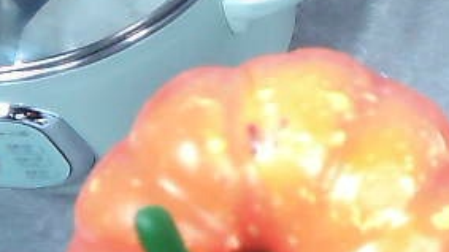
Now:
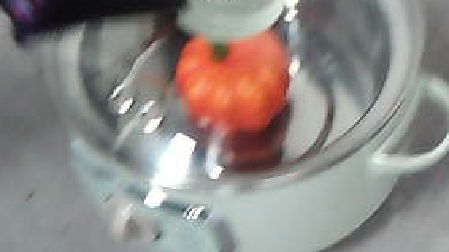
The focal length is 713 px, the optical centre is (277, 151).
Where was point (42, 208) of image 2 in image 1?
out of view
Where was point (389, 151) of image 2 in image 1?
out of view
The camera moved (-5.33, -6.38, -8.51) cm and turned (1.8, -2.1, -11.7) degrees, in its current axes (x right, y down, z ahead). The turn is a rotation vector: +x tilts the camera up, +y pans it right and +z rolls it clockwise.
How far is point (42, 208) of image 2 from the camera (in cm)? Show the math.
In image 1: out of view, so can't triangulate
Estimated depth ≈ 55.3 cm
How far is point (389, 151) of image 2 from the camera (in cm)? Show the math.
In image 1: out of view, so can't triangulate
Estimated depth ≈ 43.2 cm
